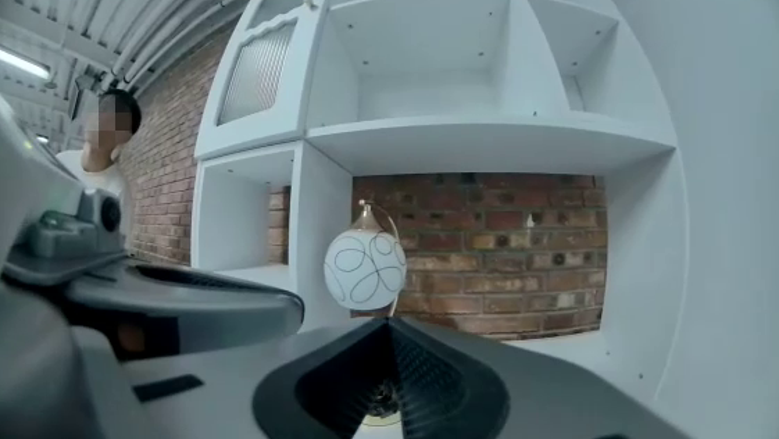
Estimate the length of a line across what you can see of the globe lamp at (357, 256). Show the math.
Physical size ≈ 11.7 cm
Edges: (330, 245), (404, 276)
Size in the image = √((404 - 330)² + (276 - 245)²) = 80 px
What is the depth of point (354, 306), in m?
0.281
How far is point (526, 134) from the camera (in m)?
0.273
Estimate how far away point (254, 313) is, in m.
0.075
